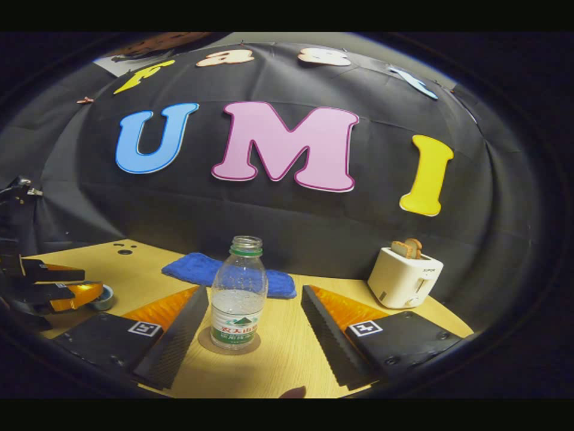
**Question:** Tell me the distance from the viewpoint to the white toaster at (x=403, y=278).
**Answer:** 441 mm.

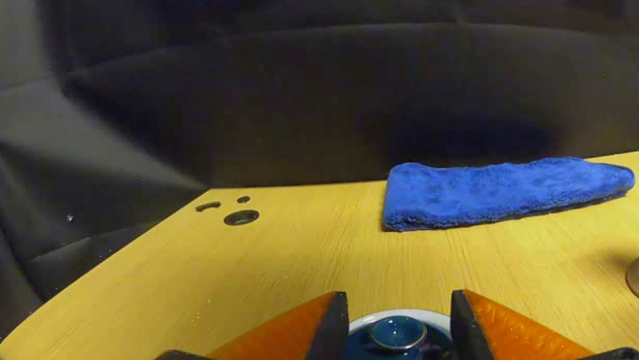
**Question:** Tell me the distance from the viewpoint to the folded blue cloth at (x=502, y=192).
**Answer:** 369 mm.

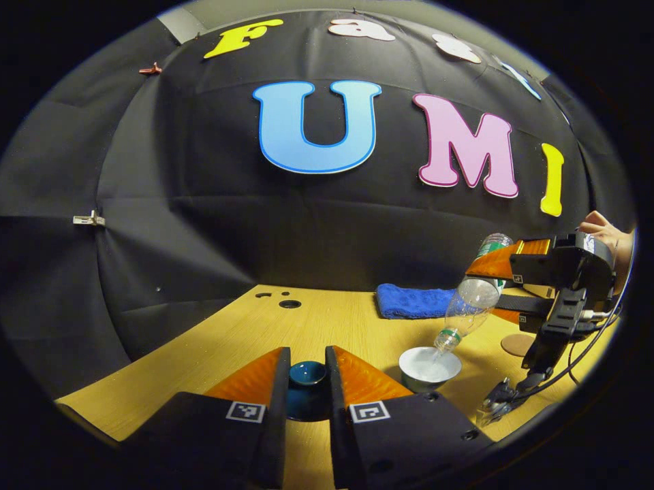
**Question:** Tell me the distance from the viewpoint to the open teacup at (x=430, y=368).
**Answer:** 189 mm.

